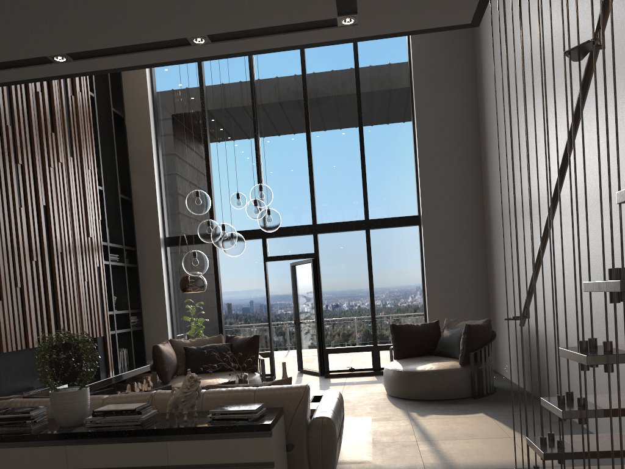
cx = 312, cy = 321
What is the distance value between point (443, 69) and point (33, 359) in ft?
23.5

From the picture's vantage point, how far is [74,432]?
2906 millimetres

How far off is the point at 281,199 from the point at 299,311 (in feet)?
6.51

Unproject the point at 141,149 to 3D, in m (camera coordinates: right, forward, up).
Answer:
(-2.83, 8.83, 2.84)

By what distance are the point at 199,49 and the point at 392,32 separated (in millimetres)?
991

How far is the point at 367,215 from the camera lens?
8.64m

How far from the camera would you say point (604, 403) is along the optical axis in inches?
75.6

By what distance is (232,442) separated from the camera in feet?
9.25

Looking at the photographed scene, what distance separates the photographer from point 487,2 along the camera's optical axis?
2.48 m

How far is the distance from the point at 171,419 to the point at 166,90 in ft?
24.9

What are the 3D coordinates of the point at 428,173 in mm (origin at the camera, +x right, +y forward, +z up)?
(1807, 8344, 2307)

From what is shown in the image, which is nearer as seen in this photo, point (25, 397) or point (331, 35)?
point (331, 35)

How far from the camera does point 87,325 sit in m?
6.94

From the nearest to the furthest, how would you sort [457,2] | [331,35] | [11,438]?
[457,2]
[331,35]
[11,438]

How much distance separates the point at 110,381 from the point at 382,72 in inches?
249

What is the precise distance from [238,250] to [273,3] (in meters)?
2.86

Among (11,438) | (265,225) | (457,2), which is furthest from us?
(265,225)

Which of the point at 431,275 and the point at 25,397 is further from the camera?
the point at 431,275

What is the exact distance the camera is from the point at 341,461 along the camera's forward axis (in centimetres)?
428

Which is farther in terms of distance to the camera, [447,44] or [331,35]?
[447,44]

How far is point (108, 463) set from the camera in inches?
114

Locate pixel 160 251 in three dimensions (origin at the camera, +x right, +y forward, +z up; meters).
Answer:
(-2.52, 8.89, 1.16)

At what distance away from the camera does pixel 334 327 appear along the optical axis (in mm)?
8906
